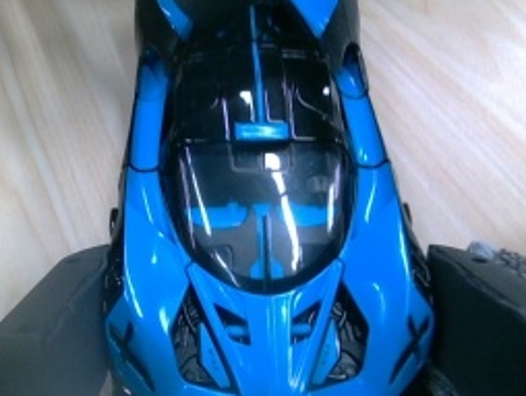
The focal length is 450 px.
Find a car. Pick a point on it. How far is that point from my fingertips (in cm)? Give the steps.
Where the fingertips would meet: at (264, 272), depth ≈ 11.2 cm
Car: at (268, 303), depth ≈ 7.6 cm
Ahead = object depth - fingertip depth = 7.6 - 11.2 = -3.6 cm
Right of the fingertips ≈ -0.2 cm
Down from the fingertips ≈ 0.3 cm
Distance = sqrt(ahead^2 + right^2 + down^2) = sqrt((-3.6)^2 + (-0.2)^2 + 0.3^2) = 3.6 cm
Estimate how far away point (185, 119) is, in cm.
8.7
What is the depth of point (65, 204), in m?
0.128
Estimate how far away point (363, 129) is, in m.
0.095
